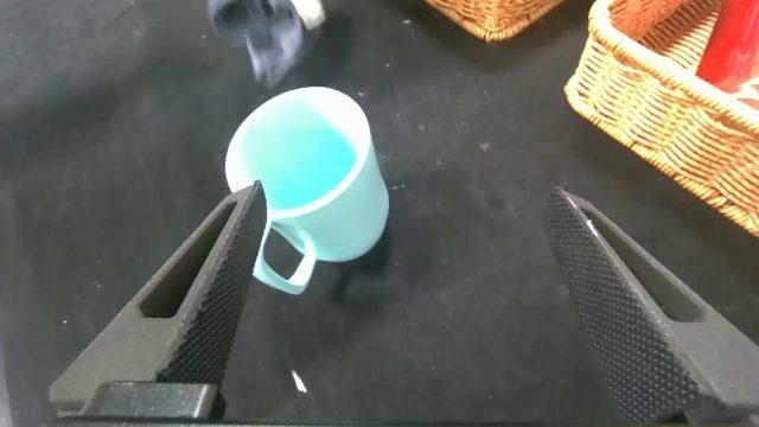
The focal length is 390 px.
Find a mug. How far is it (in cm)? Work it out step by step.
Position in the image: (301, 147)
Opposite edges: (282, 94), (327, 260)
Span in the image = √((327 − 282)² + (260 − 94)²) = 172 px
Real span ≈ 10.3 cm
Depth = focal length × real span ÷ span in the image = 390 × 10.3 ÷ 172 = 23.4 cm
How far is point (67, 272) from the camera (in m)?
0.32
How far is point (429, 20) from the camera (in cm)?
35.4
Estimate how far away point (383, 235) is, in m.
0.27
